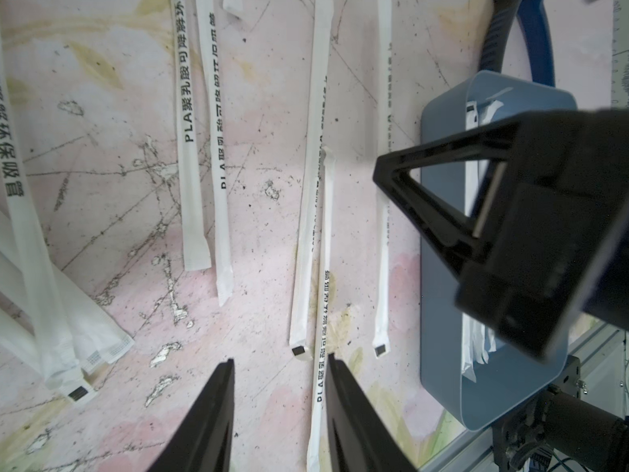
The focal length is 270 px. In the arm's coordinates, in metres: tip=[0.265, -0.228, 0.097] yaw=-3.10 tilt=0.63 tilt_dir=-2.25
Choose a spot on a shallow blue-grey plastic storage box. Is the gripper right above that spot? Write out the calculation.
Shallow blue-grey plastic storage box: at (512, 375)
Spot straight below the gripper: (225, 309)
Error right in the picture ≈ 0.290 m
Error up in the picture ≈ -0.096 m
Picture right, in the arm's axes = (cos(yaw), sin(yaw)) = (cos(-3.10), sin(-3.10)) = (-0.999, -0.042)
Picture up, in the arm's axes = (-sin(yaw), cos(yaw)) = (0.042, -0.999)
Move = error right × picture right + error up × picture up = 0.290 × (-0.999, -0.042) + (-0.096) × (0.042, -0.999) = (-0.294, 0.084) m
Target = tip + move = (0.265, -0.228) + (-0.294, 0.084) = (-0.029, -0.144) m
Length of the move = √((-0.294)² + 0.084²) = 0.306 m
Lined up (within 0.02 m)? 0.306 ≥ 0.02, so no
